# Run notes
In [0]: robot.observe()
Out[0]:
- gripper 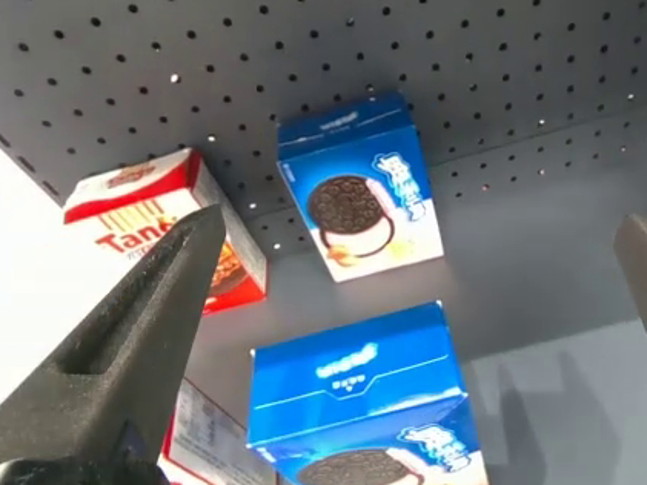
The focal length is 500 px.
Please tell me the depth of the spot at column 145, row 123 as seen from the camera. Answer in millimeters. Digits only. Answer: 392
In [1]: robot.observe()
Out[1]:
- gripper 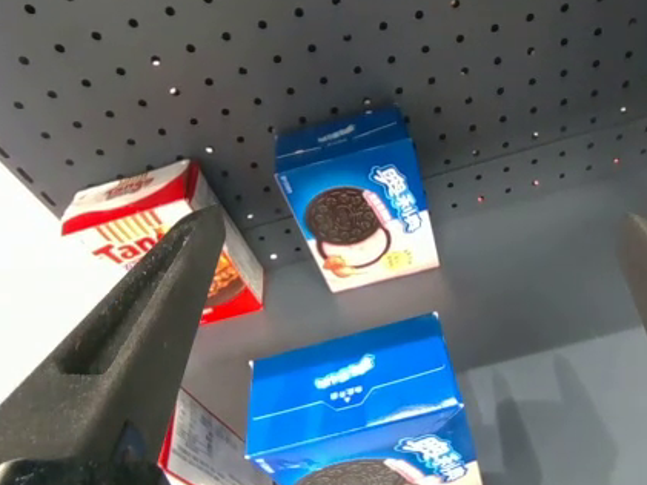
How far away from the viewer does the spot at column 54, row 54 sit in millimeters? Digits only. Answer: 350
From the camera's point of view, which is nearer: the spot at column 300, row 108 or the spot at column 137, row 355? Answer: spot at column 137, row 355
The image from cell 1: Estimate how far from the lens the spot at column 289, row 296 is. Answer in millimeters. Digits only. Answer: 474
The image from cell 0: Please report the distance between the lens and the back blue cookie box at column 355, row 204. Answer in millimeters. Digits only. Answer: 387
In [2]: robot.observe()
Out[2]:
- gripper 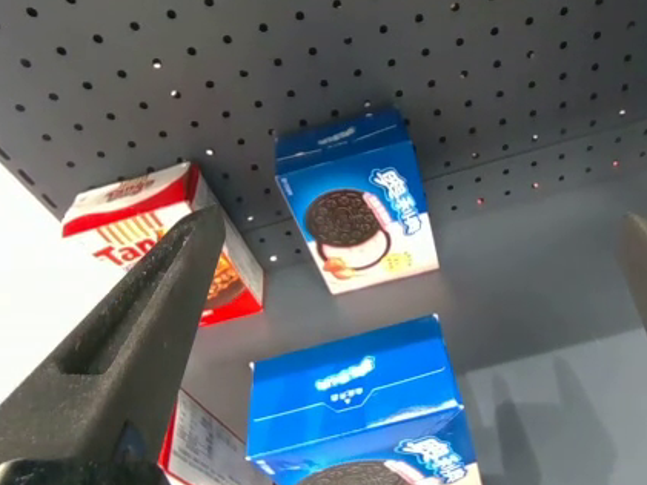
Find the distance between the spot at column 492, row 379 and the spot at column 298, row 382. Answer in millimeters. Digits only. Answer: 183
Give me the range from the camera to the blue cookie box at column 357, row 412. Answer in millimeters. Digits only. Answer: 211
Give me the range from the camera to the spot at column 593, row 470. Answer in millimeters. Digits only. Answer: 285
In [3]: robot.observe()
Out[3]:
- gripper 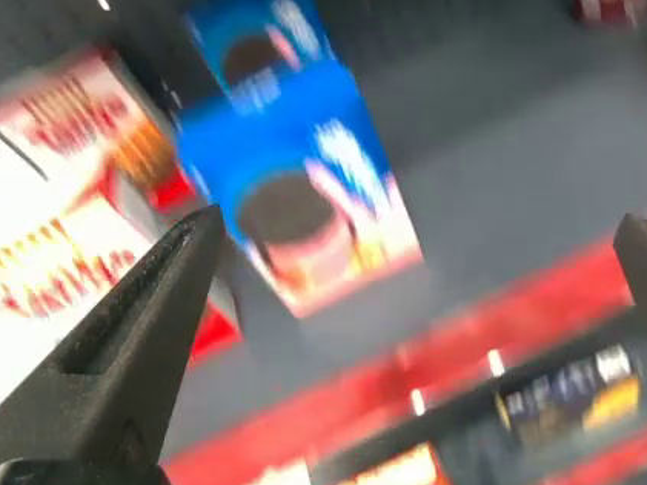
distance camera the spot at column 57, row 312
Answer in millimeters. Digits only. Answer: 299
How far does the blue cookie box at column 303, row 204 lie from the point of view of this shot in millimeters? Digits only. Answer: 288
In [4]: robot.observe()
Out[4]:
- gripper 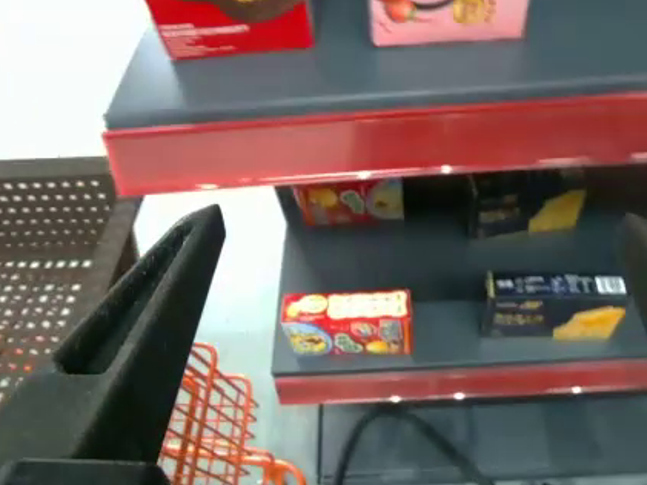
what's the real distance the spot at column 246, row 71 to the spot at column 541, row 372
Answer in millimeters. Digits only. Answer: 561
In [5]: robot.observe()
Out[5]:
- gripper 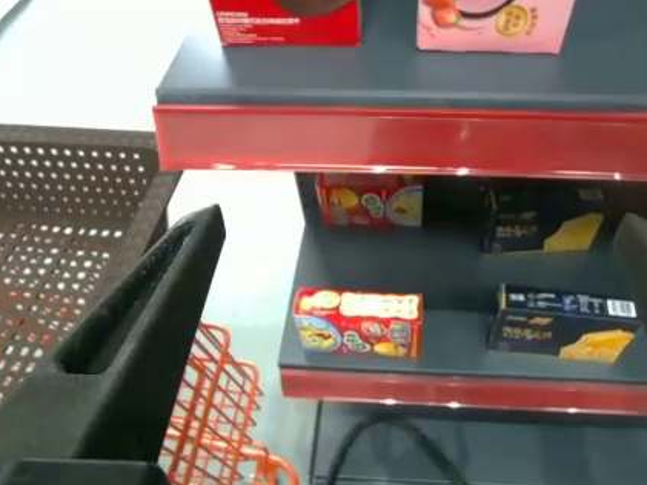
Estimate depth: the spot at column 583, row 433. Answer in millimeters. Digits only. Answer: 993
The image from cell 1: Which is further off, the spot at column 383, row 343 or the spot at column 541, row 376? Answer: spot at column 541, row 376
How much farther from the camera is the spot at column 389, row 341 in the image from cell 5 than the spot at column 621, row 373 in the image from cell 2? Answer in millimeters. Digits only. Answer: 378
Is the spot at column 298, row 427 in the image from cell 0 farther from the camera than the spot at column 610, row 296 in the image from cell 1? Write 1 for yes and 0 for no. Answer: 0
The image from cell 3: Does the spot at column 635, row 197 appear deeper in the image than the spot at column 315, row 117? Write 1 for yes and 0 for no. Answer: 1
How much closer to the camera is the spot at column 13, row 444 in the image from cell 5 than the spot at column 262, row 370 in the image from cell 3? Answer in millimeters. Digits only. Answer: 250
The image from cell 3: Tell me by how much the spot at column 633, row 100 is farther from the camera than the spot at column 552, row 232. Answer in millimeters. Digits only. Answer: 48
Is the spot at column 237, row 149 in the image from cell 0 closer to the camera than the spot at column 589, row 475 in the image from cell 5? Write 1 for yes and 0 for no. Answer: 1
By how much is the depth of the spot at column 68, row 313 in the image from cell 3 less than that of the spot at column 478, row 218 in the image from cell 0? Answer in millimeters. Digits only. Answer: 145
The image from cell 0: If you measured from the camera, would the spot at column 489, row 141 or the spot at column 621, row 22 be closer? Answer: spot at column 621, row 22
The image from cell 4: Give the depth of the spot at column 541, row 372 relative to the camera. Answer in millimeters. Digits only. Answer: 659
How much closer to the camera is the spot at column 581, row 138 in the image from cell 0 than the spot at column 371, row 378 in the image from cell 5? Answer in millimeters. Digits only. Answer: 310
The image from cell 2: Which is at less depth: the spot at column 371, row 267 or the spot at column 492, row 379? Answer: spot at column 492, row 379
